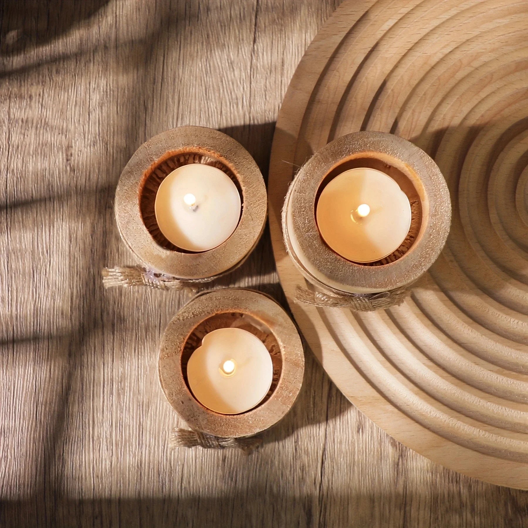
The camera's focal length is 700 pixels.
the tealight candle @ (363, 215) width (cm): 4
